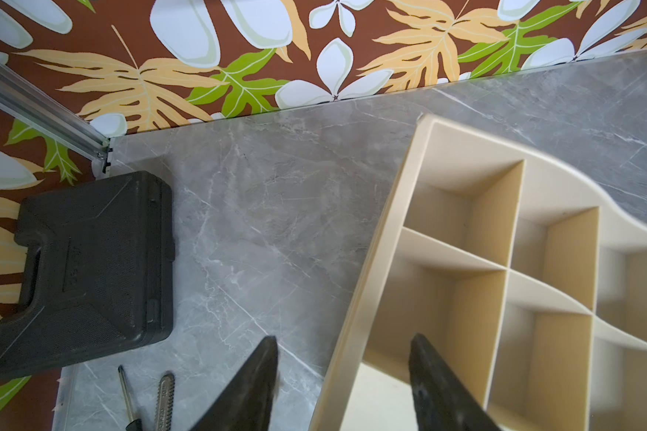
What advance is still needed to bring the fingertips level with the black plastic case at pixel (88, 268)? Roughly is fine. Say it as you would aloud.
twenty centimetres

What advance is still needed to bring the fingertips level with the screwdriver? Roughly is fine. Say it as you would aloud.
thirteen centimetres

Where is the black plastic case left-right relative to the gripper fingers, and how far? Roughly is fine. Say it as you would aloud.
left: thirty-three centimetres

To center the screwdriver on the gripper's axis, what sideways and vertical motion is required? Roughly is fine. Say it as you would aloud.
left: twenty-nine centimetres; down: twenty-seven centimetres

